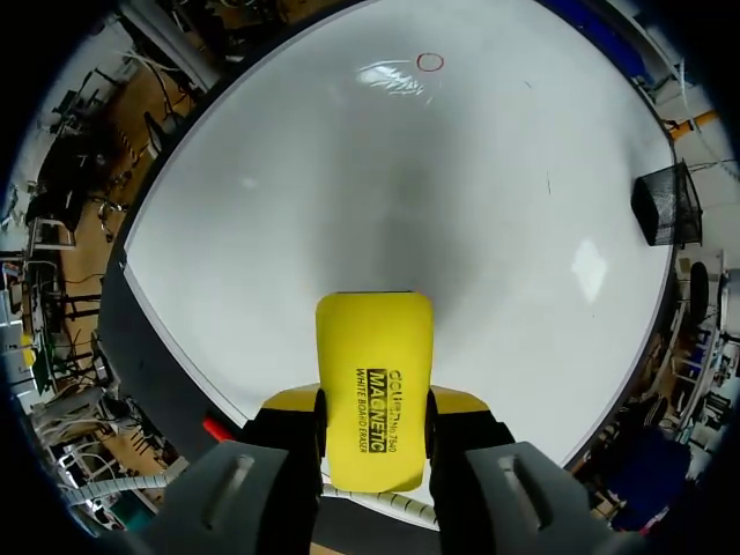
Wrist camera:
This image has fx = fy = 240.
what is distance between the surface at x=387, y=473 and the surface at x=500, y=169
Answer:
21.7 cm
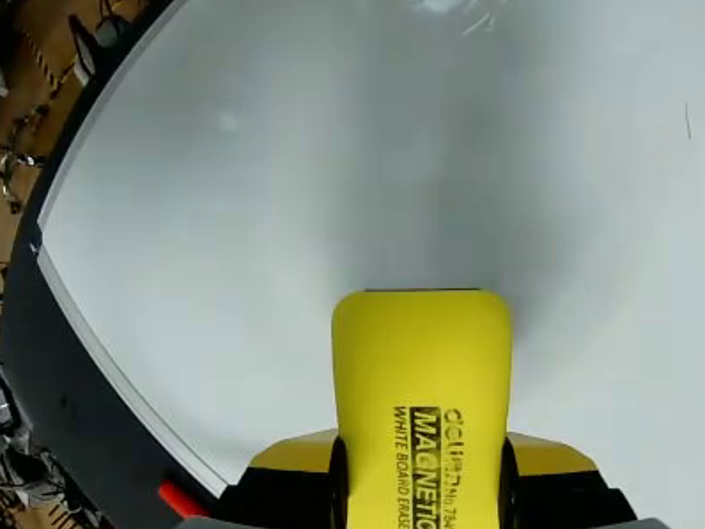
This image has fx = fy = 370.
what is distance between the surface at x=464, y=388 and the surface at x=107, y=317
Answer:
22.1 cm
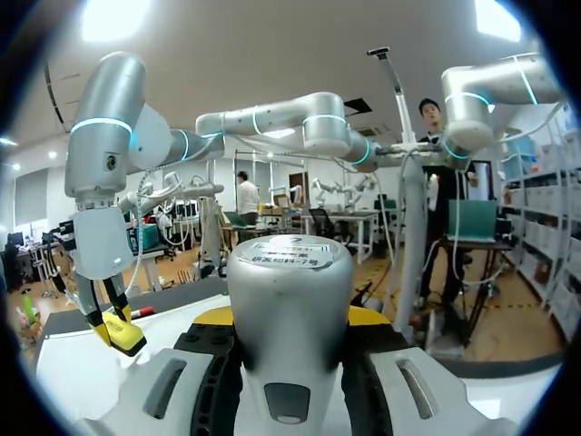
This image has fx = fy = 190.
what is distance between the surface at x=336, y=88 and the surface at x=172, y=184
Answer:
246.3 cm
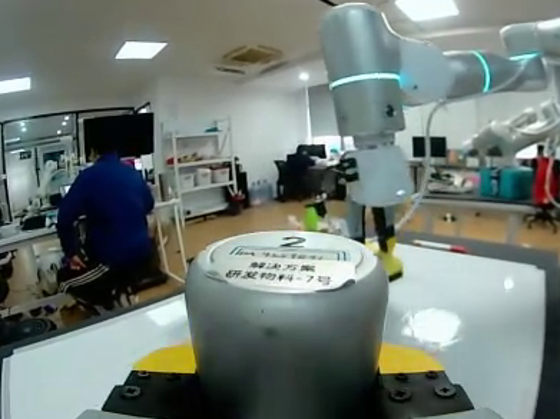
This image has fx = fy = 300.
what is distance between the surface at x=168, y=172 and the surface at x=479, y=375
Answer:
514.1 cm
